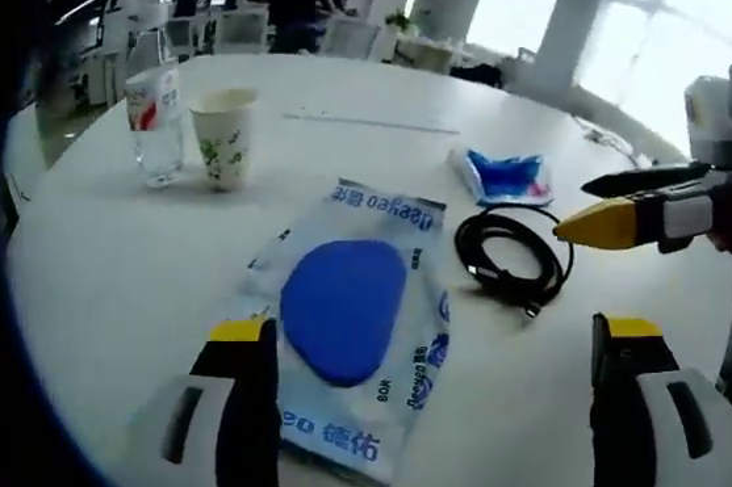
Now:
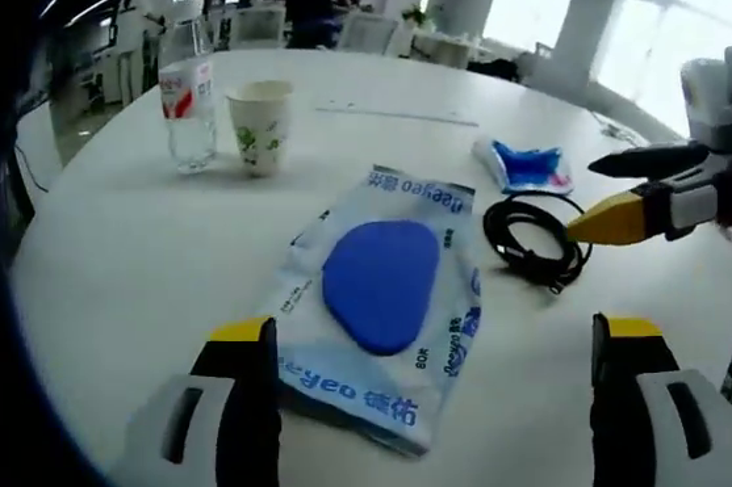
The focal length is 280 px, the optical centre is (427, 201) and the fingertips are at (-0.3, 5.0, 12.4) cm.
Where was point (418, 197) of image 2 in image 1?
[384, 214]
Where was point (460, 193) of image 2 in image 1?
[430, 209]
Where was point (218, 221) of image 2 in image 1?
[181, 238]
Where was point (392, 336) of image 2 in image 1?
[353, 366]
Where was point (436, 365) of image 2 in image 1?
[399, 398]
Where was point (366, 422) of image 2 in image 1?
[324, 458]
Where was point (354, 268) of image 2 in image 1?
[314, 292]
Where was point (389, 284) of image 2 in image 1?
[350, 310]
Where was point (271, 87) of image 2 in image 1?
[235, 96]
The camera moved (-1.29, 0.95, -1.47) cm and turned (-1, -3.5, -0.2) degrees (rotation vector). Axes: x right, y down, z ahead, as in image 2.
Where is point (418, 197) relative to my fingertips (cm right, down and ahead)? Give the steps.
Same point in image 1: (384, 214)
Lens distortion: small
Corrected for the turn = (384, 214) rotated by (1, 3.5, 0.2) degrees = (401, 209)
Parallax in x = 401 - 418 = -17 px
Pixels from centre = 401 - 427 = -26 px
Depth = (focal length * move right - pixels from centre * move ahead) / parallax = (280 * (-1.29) - (-26) * (-1.47)) / (-17) = (-361.2 - 38.22) / (-17) = -399.42 / (-17) = 23.5 cm
Right of the camera = (x - centre x) * depth / focal length = (418 - 427) * 23.5 / 280 = -0.8 cm
Down from the camera = (y - centre y) * depth / focal length = (197 - 201) * 23.5 / 280 = -0.3 cm
Offset = (right, down, depth) - fingertips = (-0.8, -0.3, 23.5) - (-0.3, 5.0, 12.4) = (-0.5, -5.3, 11.1) cm
Between the fingers? no
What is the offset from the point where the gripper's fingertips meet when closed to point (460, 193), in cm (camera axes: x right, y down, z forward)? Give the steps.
Same point in image 1: (430, 209)
Lens distortion: small
Corrected for the turn = (430, 209) rotated by (1, 3.5, 0.2) degrees = (447, 204)
Parallax in x = 447 - 460 = -13 px
Pixels from centre = 447 - 427 = 20 px
Depth = (focal length * move right - pixels from centre * move ahead) / parallax = (280 * (-1.29) - 20 * (-1.47)) / (-13) = (-361.2 - (-29.4)) / (-13) = -331.8 / (-13) = 25.5 cm
Right of the camera = (x - centre x) * depth / focal length = (460 - 427) * 25.5 / 280 = 3.0 cm
Down from the camera = (y - centre y) * depth / focal length = (193 - 201) * 25.5 / 280 = -0.7 cm
Offset = (right, down, depth) - fingertips = (3.0, -0.7, 25.5) - (-0.3, 5.0, 12.4) = (3.3, -5.7, 13.1) cm
Between the fingers? no
